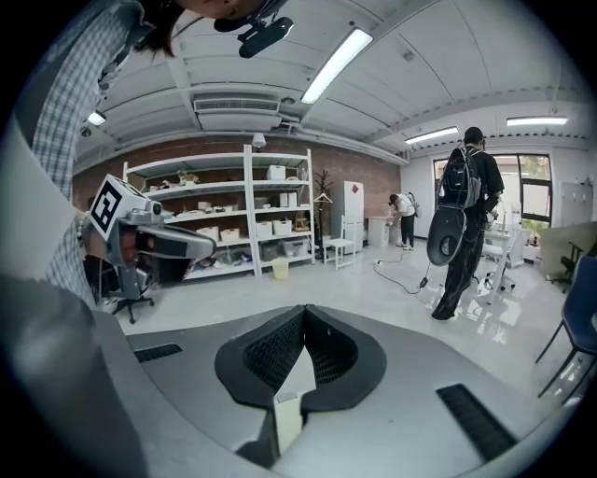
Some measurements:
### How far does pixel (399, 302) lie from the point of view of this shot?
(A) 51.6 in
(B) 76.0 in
A

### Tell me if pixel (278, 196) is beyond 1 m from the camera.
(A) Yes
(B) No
A

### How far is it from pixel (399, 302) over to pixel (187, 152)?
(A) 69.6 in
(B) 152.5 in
B

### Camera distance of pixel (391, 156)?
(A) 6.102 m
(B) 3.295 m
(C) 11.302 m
B

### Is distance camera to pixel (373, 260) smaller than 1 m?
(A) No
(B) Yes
A

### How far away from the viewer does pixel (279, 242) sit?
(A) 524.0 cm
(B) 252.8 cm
B

